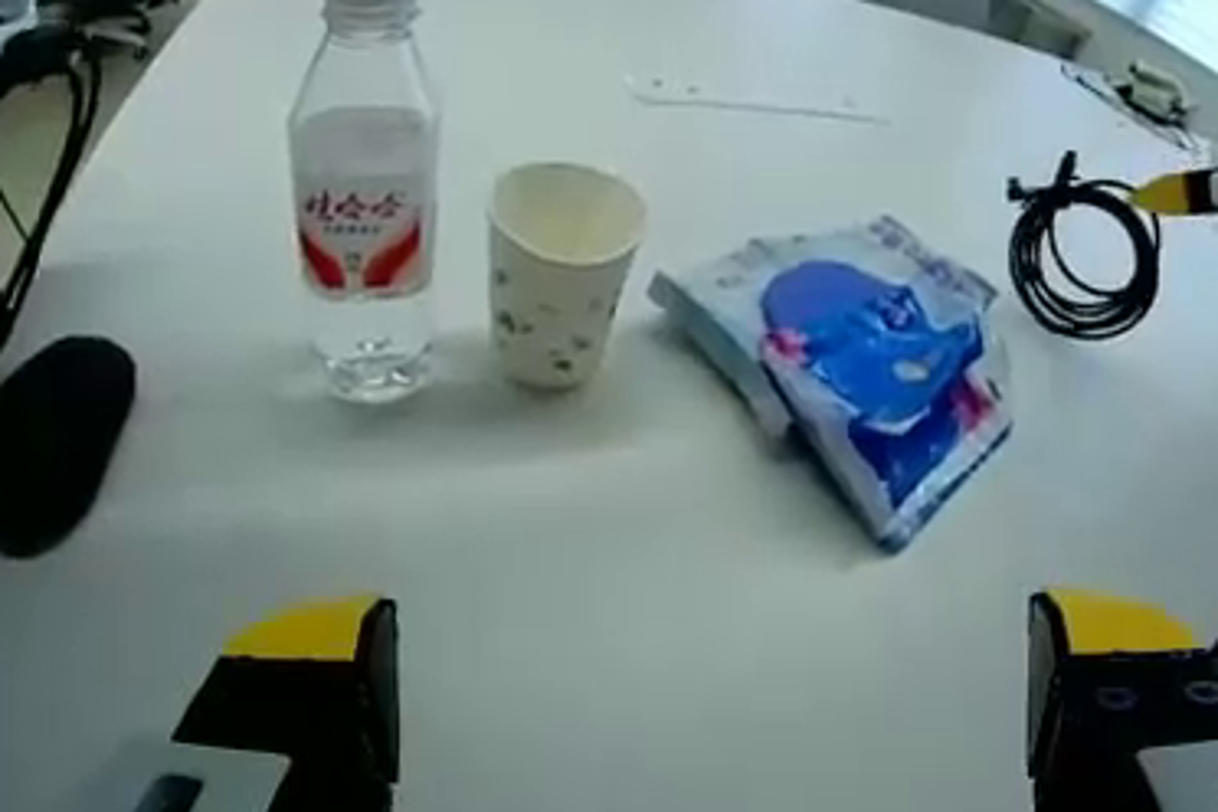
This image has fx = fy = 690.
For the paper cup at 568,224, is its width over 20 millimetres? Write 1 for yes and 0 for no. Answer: 1
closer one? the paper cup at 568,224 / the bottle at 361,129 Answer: That would be the bottle.
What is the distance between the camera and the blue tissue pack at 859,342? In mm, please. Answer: Approximately 347 millimetres.
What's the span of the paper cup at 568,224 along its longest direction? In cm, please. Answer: I'd guess 9.5 centimetres.
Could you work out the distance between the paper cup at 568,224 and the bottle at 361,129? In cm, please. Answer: They're about 11.2 centimetres apart.
